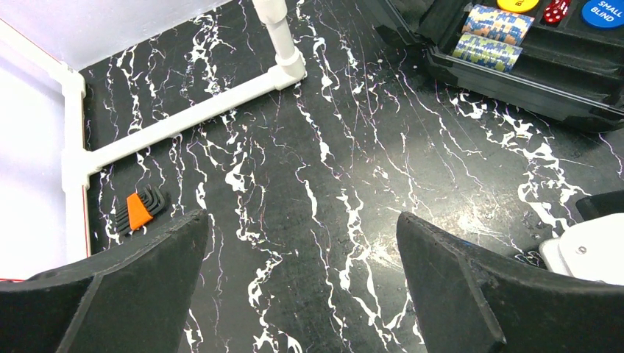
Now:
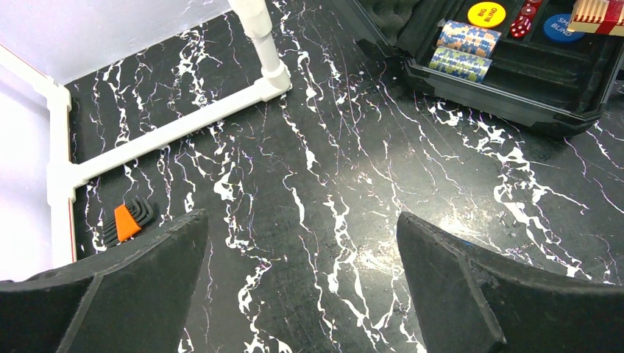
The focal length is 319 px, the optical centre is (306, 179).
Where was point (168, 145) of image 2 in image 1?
[180, 134]
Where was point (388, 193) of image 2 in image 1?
[404, 188]
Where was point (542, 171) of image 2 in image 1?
[573, 170]
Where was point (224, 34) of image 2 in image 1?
[238, 19]
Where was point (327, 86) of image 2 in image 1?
[343, 75]
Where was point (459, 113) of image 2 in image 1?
[483, 105]
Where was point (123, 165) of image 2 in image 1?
[136, 153]
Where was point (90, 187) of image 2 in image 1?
[103, 175]
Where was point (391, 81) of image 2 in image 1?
[411, 71]
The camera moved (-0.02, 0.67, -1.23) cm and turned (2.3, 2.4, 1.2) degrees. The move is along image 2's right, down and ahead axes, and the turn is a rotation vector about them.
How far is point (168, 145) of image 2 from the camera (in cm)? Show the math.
Match in image 1: (180, 134)
Lens distortion: small
Corrected for the turn = (180, 134) rotated by (-2.3, -2.4, -1.2) degrees = (164, 149)
Disparity in x = 164 - 168 = -4 px, too small to triangulate
Depth by eye ~ 48.7 cm
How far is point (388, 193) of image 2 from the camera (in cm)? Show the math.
Match in image 1: (404, 188)
Lens distortion: small
Corrected for the turn = (404, 188) rotated by (-2.3, -2.4, -1.2) degrees = (390, 199)
Disparity in y = 199 - 193 = 6 px, too small to triangulate
Depth by eye ~ 38.8 cm
